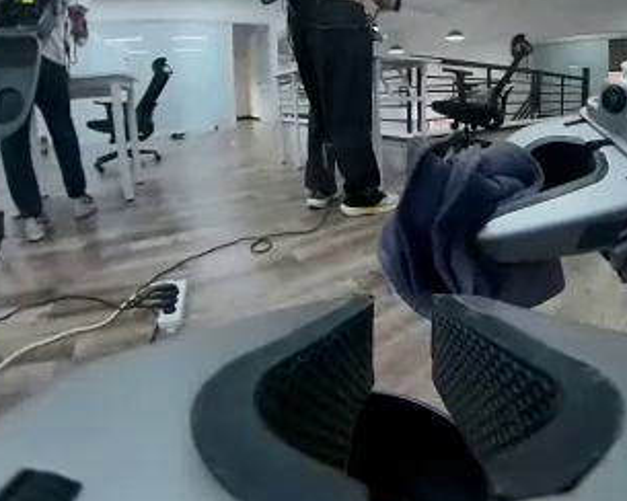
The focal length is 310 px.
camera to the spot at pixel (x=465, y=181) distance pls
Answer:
around 0.12 meters
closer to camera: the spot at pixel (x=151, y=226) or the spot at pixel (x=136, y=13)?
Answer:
the spot at pixel (x=151, y=226)
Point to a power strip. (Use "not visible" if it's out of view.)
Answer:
(x=167, y=298)
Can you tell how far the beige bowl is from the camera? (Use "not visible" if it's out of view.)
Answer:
not visible
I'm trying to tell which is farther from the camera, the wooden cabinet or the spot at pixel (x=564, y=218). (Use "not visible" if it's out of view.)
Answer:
not visible
